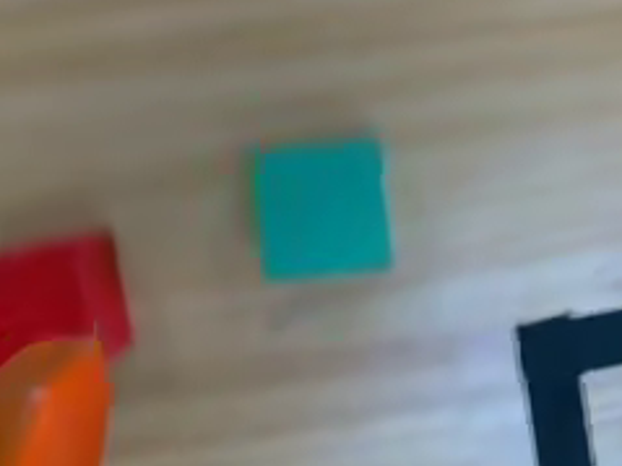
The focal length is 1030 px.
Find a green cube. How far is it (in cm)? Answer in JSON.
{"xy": [321, 206], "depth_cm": 30.7}
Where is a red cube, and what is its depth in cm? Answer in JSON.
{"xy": [42, 300], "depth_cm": 31.2}
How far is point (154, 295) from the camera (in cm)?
35.4
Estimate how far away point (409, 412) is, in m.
0.358
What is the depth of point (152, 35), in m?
0.339
